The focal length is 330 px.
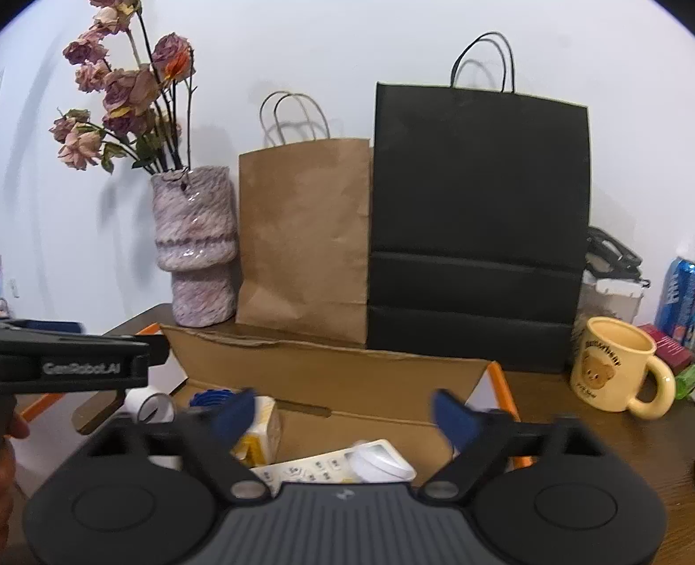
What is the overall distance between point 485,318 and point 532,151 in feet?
0.640

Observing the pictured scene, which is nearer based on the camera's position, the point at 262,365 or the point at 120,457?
the point at 120,457

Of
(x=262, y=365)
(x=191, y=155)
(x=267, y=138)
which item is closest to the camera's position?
(x=262, y=365)

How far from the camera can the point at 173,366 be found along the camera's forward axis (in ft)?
0.991

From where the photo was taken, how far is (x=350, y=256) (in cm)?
41.3

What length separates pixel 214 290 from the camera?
1.541 ft

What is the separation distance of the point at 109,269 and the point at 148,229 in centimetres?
19.5

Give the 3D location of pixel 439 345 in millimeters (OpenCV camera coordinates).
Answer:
(107, 71, 367)

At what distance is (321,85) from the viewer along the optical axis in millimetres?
427

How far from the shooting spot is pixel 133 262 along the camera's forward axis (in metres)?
0.614

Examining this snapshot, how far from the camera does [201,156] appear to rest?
1.654ft

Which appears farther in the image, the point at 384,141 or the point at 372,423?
the point at 384,141

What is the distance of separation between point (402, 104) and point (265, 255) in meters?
0.273

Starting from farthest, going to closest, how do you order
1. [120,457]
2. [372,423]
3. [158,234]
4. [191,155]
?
[191,155], [158,234], [372,423], [120,457]

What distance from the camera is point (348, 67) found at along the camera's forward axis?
410 mm

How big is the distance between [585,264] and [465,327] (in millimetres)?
164

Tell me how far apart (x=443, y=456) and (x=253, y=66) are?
0.584 metres

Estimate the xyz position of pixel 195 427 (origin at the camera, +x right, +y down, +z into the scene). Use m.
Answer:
(-0.041, 0.038, 0.075)

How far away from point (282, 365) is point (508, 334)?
25.1cm

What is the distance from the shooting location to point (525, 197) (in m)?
0.306

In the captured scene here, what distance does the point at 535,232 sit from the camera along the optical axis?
0.311m

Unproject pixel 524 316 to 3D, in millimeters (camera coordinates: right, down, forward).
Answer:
(201, 34, 333)

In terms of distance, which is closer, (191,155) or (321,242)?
(321,242)
